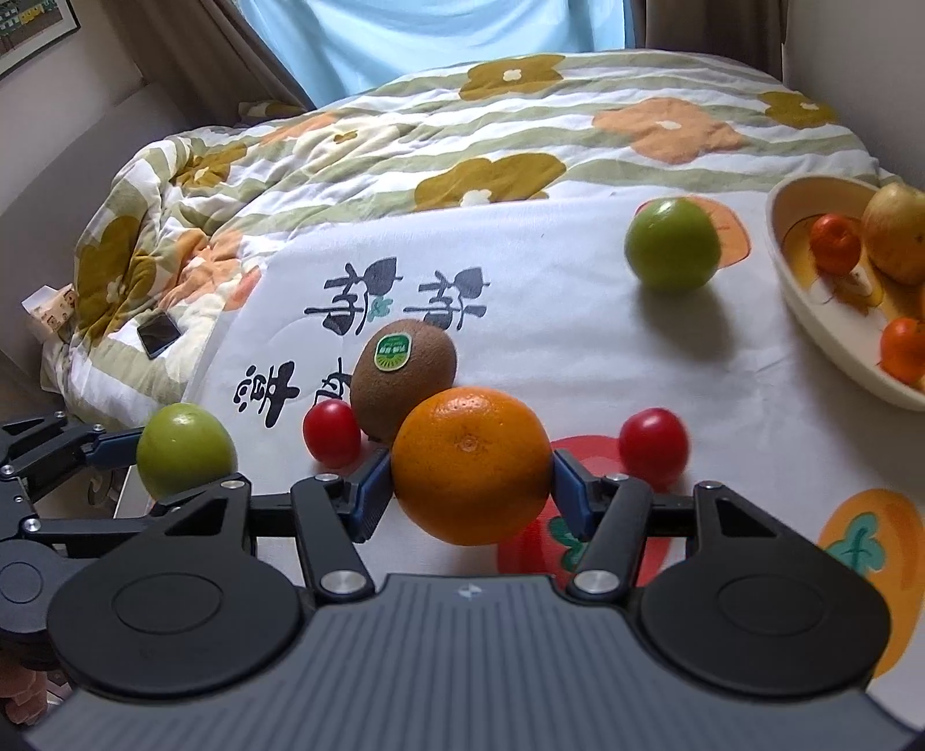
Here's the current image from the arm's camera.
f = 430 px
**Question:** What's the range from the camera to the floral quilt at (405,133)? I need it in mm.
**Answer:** 880mm

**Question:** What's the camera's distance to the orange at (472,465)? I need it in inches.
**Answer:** 4.5in

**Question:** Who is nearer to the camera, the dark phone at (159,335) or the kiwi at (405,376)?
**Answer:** the kiwi

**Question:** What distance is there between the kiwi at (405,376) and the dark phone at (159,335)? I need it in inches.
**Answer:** 28.5in

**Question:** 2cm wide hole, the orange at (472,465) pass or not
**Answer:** no

